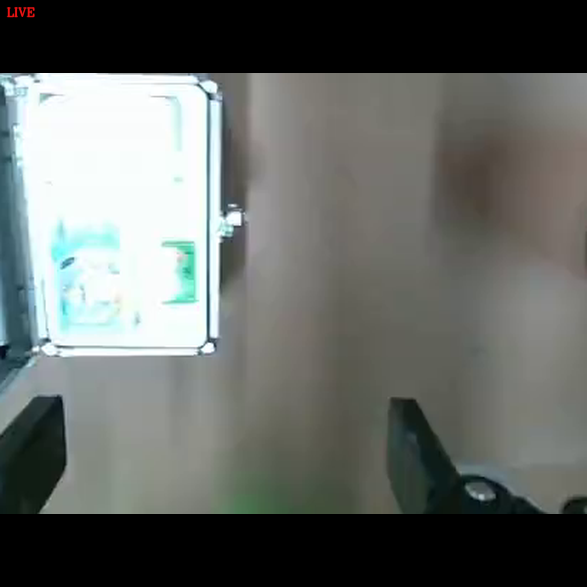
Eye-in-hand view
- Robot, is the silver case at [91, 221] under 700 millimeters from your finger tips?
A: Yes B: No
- A
